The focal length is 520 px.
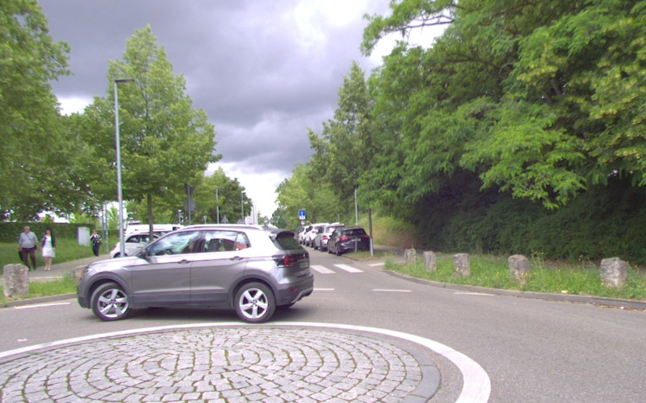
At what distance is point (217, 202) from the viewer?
38.0 m

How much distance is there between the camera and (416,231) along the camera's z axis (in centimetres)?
2822

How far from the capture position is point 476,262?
1422 cm

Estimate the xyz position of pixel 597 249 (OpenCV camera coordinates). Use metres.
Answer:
(7.73, 1.32, 14.11)

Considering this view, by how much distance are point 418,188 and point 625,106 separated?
37.0 feet

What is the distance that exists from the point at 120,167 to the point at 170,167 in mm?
1995

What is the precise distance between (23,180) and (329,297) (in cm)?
3392

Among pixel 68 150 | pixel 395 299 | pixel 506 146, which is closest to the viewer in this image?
pixel 395 299

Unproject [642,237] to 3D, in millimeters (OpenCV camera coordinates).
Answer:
(8163, 883, 12736)

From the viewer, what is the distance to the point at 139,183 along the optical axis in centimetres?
2113

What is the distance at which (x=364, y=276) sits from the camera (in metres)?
15.3

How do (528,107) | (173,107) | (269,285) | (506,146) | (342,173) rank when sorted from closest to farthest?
1. (269,285)
2. (506,146)
3. (528,107)
4. (173,107)
5. (342,173)

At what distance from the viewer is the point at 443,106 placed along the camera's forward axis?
17.3m

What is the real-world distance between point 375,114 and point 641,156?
16192 millimetres

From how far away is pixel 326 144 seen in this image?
23835 millimetres

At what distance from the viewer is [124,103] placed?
72.5 ft

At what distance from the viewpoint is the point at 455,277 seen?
1273 centimetres

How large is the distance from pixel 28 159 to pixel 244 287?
40.3 metres

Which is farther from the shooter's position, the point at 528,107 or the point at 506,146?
the point at 528,107

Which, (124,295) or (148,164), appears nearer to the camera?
(124,295)

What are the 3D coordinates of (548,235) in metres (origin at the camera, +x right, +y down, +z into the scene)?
(7.18, 1.06, 16.03)

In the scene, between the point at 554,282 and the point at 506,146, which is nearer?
the point at 554,282

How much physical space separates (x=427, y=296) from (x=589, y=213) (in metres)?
7.96
